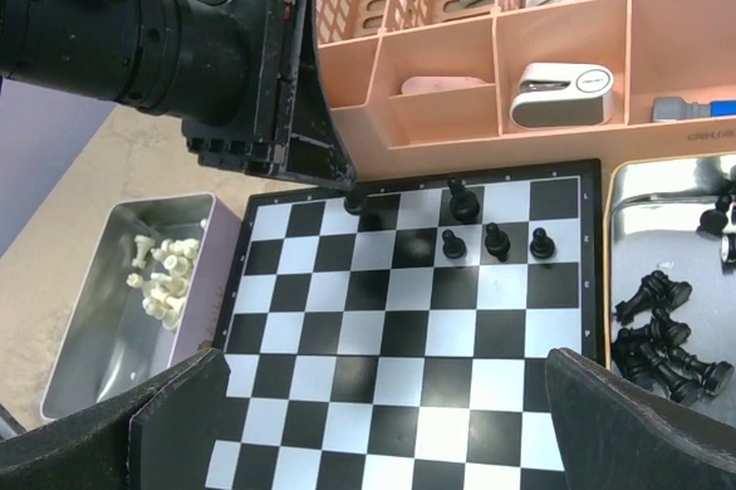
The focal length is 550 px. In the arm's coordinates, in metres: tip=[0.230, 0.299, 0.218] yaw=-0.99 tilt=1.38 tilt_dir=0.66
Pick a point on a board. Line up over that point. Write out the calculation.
Board: pixel (386, 478)
Where the gripper would land: (508, 472)
Offset right in the image: about -0.074 m
Offset up in the image: about 0.001 m
Image right, in the arm's axes = (cos(yaw), sin(yaw)) = (cos(-0.99), sin(-0.99)) = (0.549, -0.836)
Image up, in the arm's axes = (-sin(yaw), cos(yaw)) = (0.836, 0.549)
Move = offset right * image right + offset up * image up = -0.074 * (0.549, -0.836) + 0.001 * (0.836, 0.549) = (-0.040, 0.062) m
New position = tip + move = (0.230, 0.299) + (-0.040, 0.062) = (0.190, 0.361) m
Length of the move = sqrt((-0.040)^2 + 0.062^2) = 0.074 m
Lined up before moving (within 0.02 m)? 0.074 >= 0.02, so no
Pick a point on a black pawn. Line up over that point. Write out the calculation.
Black pawn: pixel (541, 248)
Where the gripper would land: (508, 472)
Offset right in the image: about 0.036 m
Offset up in the image: about 0.133 m
Image right, in the arm's axes = (cos(yaw), sin(yaw)) = (cos(-0.99), sin(-0.99)) = (0.549, -0.836)
Image up, in the arm's axes = (-sin(yaw), cos(yaw)) = (0.836, 0.549)
Move = offset right * image right + offset up * image up = 0.036 * (0.549, -0.836) + 0.133 * (0.836, 0.549) = (0.131, 0.043) m
New position = tip + move = (0.230, 0.299) + (0.131, 0.043) = (0.361, 0.342) m
Length of the move = sqrt(0.131^2 + 0.043^2) = 0.138 m
Lined up before moving (within 0.02 m)? 0.138 >= 0.02, so no
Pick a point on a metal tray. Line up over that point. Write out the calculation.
Metal tray: pixel (119, 348)
Where the gripper would land: (508, 472)
Offset right in the image: about -0.321 m
Offset up in the image: about 0.121 m
Image right, in the arm's axes = (cos(yaw), sin(yaw)) = (cos(-0.99), sin(-0.99)) = (0.549, -0.836)
Image up, in the arm's axes = (-sin(yaw), cos(yaw)) = (0.836, 0.549)
Move = offset right * image right + offset up * image up = -0.321 * (0.549, -0.836) + 0.121 * (0.836, 0.549) = (-0.075, 0.335) m
New position = tip + move = (0.230, 0.299) + (-0.075, 0.335) = (0.155, 0.634) m
Length of the move = sqrt((-0.075)^2 + 0.335^2) = 0.343 m
Lined up before moving (within 0.02 m)? 0.343 >= 0.02, so no
